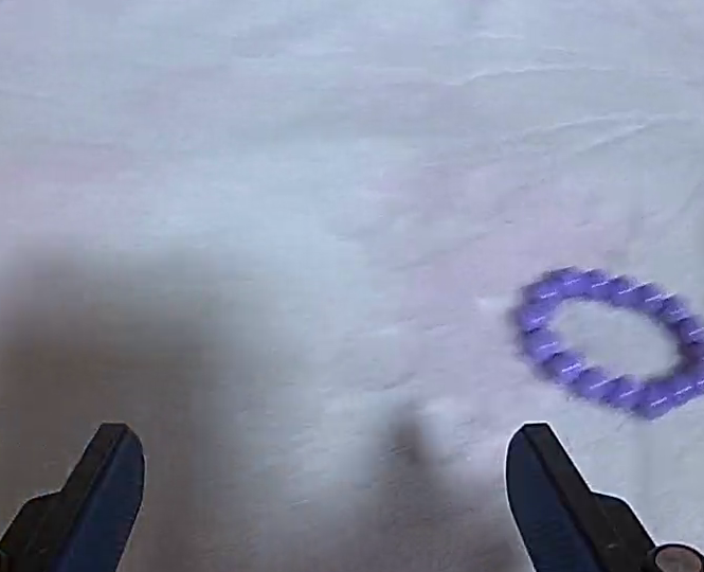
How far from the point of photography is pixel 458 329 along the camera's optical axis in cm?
18.8

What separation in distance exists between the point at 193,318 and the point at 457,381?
79mm

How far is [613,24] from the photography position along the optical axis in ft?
1.050

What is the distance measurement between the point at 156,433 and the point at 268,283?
0.058 meters

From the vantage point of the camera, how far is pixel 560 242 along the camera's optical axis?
20.9 centimetres

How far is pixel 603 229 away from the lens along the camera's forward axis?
21.3cm

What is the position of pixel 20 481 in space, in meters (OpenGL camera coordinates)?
(-0.089, -0.054, -0.154)

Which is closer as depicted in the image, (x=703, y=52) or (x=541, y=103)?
(x=541, y=103)

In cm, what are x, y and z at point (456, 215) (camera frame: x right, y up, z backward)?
(3.5, 2.3, -21.5)

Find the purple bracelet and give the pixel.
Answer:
(613, 338)

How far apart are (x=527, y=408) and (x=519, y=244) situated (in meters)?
0.060

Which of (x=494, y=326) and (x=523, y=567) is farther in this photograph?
(x=494, y=326)

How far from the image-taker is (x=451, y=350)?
0.603 feet

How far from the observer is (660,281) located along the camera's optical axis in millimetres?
199

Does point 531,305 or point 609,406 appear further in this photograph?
point 531,305

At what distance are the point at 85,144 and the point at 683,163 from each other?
0.243m

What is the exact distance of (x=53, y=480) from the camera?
15.5cm

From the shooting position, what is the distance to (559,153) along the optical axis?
23.8 cm
